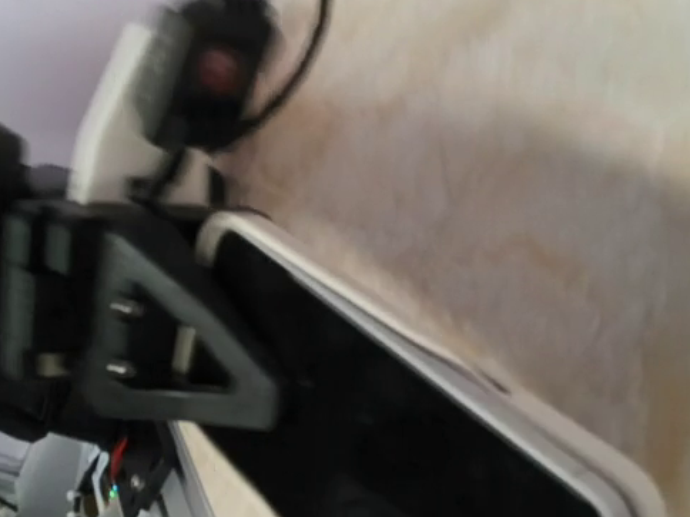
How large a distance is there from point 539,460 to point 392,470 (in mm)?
43

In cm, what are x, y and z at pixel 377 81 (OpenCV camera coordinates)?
(2.1, -11.2, 45.7)

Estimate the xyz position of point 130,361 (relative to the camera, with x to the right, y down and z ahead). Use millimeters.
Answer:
(-69, 33, 228)

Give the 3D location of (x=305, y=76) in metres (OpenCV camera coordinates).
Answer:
(-0.029, -0.138, 0.543)

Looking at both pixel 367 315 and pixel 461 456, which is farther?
pixel 367 315

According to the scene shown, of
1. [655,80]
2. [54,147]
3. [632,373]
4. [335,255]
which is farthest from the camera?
[54,147]

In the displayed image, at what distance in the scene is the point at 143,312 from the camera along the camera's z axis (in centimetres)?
22.4

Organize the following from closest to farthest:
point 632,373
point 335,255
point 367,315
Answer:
point 367,315, point 632,373, point 335,255

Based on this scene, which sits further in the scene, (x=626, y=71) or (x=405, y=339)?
(x=626, y=71)

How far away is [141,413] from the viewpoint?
22.5 cm

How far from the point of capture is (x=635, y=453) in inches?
9.30

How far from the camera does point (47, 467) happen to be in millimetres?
698

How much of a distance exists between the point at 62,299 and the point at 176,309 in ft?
0.150

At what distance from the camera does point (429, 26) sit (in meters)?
0.431

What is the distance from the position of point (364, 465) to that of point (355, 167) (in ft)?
0.938

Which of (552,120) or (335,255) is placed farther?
(335,255)

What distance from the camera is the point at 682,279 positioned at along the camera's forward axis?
0.805 feet

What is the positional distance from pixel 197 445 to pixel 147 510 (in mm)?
72

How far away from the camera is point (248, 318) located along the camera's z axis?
211 mm

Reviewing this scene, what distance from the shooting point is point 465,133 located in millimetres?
370

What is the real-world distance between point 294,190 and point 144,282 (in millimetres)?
284

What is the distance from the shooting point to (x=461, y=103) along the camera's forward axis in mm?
381

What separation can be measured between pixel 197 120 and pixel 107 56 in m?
0.484
